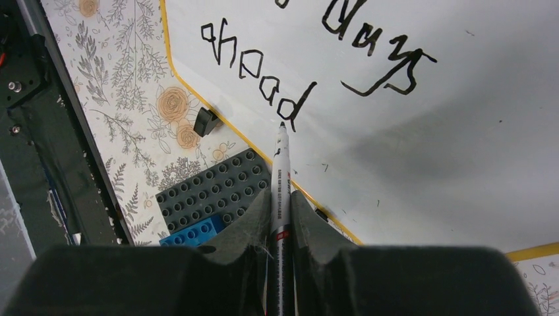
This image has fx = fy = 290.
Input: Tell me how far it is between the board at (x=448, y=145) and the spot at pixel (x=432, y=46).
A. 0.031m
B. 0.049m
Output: B
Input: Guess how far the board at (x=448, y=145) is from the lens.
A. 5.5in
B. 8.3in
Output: A
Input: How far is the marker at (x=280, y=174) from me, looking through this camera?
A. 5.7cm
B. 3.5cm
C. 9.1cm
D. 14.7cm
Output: D
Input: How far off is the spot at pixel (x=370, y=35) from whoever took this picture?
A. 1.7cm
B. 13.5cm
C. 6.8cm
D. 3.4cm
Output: B
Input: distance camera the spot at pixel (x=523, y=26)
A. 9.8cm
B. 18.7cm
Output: A
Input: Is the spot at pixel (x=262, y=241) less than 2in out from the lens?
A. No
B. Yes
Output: A
